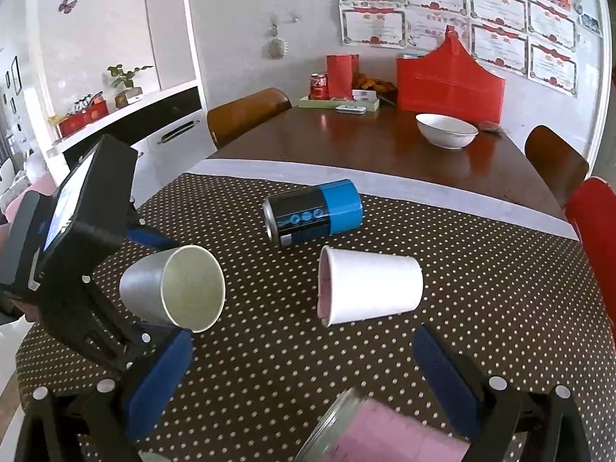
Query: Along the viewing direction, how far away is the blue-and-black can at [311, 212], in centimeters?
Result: Its depth is about 31.2 centimeters.
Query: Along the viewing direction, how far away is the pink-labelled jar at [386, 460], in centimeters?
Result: Its depth is about 11.3 centimeters.
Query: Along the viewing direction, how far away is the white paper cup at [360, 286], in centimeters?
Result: Its depth is about 21.8 centimeters.
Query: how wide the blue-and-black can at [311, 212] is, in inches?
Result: About 2.5 inches, judging by the image.
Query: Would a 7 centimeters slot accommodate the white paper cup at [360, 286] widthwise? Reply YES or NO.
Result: YES
